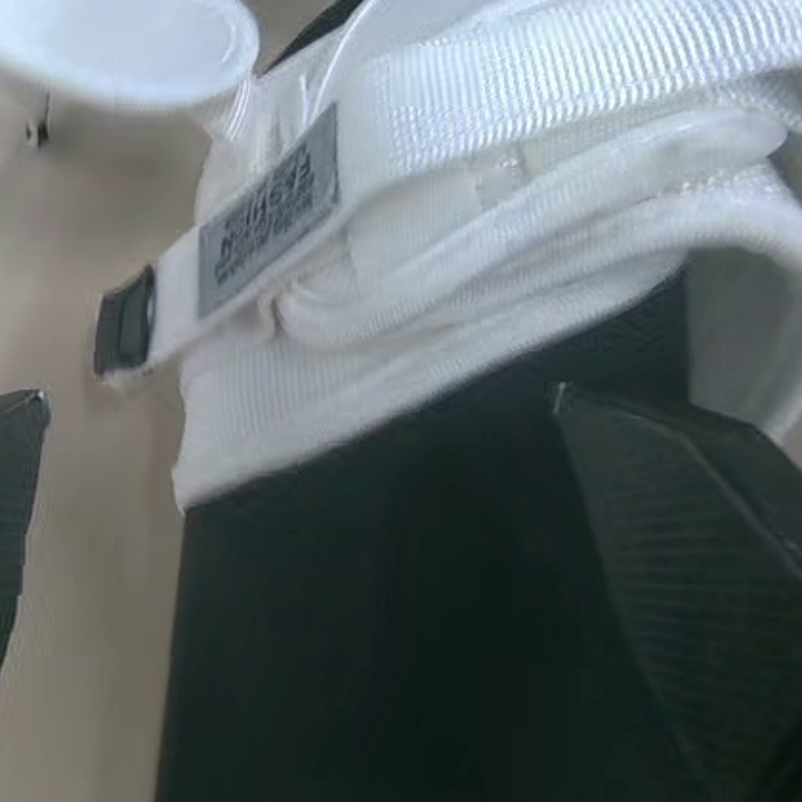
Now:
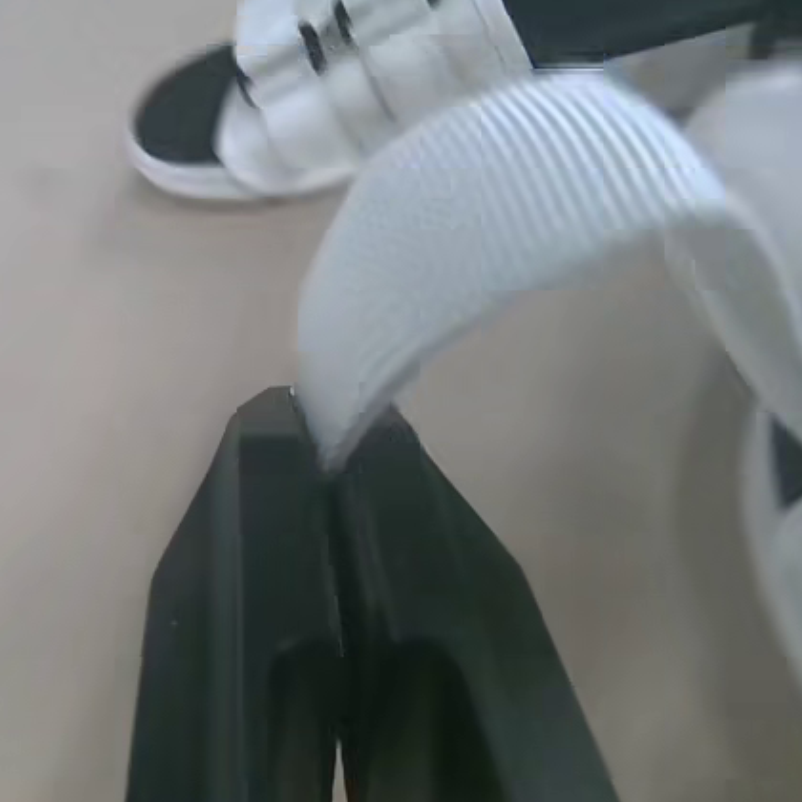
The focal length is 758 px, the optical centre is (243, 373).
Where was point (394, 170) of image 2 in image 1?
moved
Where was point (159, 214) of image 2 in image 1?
out of view
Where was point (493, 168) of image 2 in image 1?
moved
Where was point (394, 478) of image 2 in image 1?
on the gripper
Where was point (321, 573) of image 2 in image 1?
on the gripper
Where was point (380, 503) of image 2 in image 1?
on the gripper
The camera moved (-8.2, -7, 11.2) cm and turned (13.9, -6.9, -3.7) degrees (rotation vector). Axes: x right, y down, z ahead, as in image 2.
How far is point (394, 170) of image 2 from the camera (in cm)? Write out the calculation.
Match in image 1: it moved, so can't triangulate
Depth by eye ≈ 6.7 cm
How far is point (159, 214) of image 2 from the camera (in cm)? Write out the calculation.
Match in image 1: out of view, so can't triangulate
Depth by eye ≈ 29.6 cm
